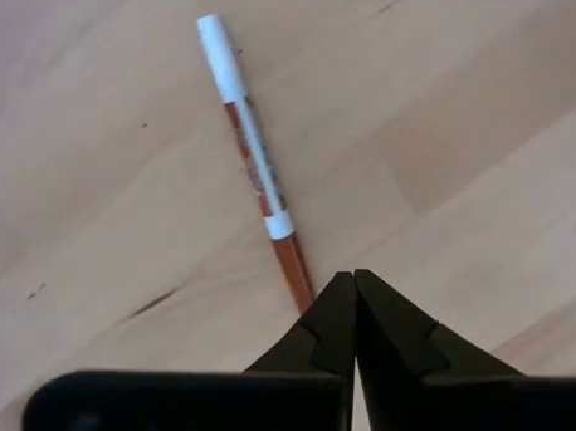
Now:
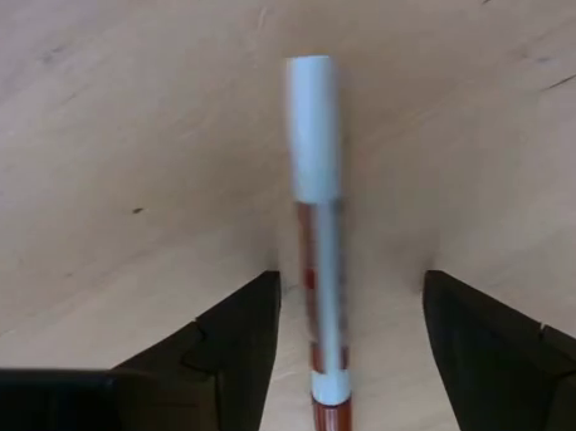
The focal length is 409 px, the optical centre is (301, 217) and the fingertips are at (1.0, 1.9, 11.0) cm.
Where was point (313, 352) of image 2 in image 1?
[261, 202]
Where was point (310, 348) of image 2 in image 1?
[259, 201]
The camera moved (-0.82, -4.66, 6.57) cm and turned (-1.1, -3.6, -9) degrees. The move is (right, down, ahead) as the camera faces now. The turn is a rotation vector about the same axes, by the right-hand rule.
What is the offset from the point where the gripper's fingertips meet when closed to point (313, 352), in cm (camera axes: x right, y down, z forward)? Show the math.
Match in image 1: (261, 202)
Lens distortion: small
Corrected for the turn = (261, 202) rotated by (1.1, 3.6, 9) degrees = (290, 190)
Parallax in y = 190 - 352 = -162 px
Pixels from centre = 190 - 217 = -27 px
Depth = (focal length * move down - pixels from centre * move ahead) / parallax = (409 * (-4.66) - (-27) * 6.57) / (-162) = (-1905.94 - (-177.39)) / (-162) = -1728.55 / (-162) = 10.7 cm
Right of the camera = (x - centre x) * depth / focal length = (313 - 301) * 10.7 / 409 = 0.3 cm
Down from the camera = (y - centre y) * depth / focal length = (352 - 217) * 10.7 / 409 = 3.5 cm
Offset = (right, down, depth) - fingertips = (0.3, 3.5, 10.7) - (1.0, 1.9, 11.0) = (-0.7, 1.6, -0.3) cm
Between the fingers? maybe
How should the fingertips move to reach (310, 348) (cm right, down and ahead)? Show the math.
Match in image 1: (259, 201)
Lens distortion: small
Corrected for the turn = (259, 201) rotated by (1.1, 3.6, 9) degrees = (288, 189)
Parallax in y = 189 - 348 = -159 px
Pixels from centre = 189 - 217 = -28 px
Depth = (focal length * move down - pixels from centre * move ahead) / parallax = (409 * (-4.66) - (-28) * 6.57) / (-159) = (-1905.94 - (-183.96)) / (-159) = -1721.98 / (-159) = 10.8 cm
Right of the camera = (x - centre x) * depth / focal length = (310 - 301) * 10.8 / 409 = 0.2 cm
Down from the camera = (y - centre y) * depth / focal length = (348 - 217) * 10.8 / 409 = 3.5 cm
Offset = (right, down, depth) - fingertips = (0.2, 3.5, 10.8) - (1.0, 1.9, 11.0) = (-0.8, 1.6, -0.2) cm
Between the fingers? maybe
